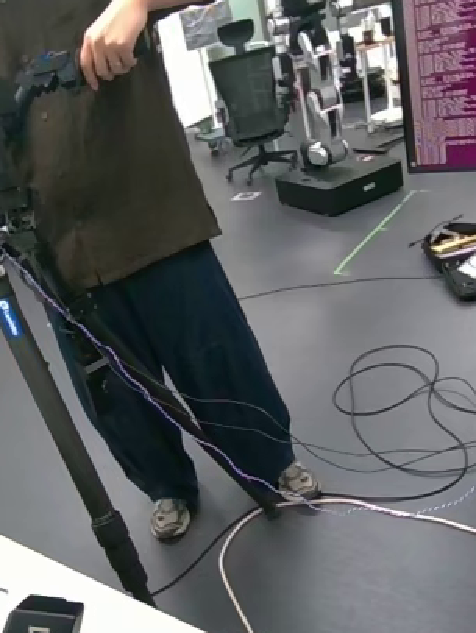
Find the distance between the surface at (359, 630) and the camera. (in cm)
Maybe 117.2 centimeters.

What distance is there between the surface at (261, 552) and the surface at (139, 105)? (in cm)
It comes to 104.3 centimeters.

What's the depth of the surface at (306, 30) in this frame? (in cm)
It's 370.3 centimeters away.

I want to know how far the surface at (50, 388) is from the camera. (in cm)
The depth is 96.1 centimeters.

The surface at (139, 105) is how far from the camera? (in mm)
The depth is 1242 millimeters.

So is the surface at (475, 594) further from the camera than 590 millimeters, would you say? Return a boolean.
true

